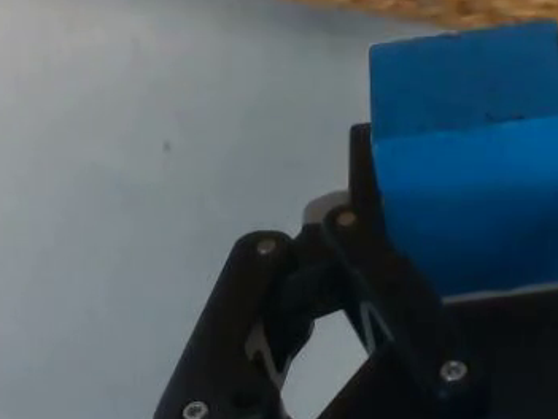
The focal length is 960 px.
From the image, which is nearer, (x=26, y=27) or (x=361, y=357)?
(x=26, y=27)

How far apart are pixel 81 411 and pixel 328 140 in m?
0.196

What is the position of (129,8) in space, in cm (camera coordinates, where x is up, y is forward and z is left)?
(7.3, 36.8, 5.4)

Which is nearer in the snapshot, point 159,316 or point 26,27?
point 26,27

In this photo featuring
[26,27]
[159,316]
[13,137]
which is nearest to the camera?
[26,27]

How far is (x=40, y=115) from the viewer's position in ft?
1.287

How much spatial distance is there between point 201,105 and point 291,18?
51 mm

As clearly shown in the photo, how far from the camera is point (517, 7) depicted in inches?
11.96

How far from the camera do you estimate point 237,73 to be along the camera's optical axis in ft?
1.251

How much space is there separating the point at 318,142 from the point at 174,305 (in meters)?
0.108

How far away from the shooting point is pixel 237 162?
1.323 feet

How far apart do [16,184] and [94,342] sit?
89mm

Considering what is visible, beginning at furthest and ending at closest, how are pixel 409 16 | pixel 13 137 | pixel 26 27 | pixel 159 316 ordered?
pixel 159 316
pixel 13 137
pixel 26 27
pixel 409 16

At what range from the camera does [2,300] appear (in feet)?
1.458

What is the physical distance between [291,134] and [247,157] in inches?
0.84

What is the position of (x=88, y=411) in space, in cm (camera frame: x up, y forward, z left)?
(-10.1, 48.5, 9.4)

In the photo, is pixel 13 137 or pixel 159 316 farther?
pixel 159 316

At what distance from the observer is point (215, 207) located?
0.416 m

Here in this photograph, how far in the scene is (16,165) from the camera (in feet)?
1.329

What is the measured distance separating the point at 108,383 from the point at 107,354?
1.9cm

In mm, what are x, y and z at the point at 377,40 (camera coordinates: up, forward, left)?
(64, 373, -38)

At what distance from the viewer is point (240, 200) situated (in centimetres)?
41.4

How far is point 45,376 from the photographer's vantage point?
1.545ft
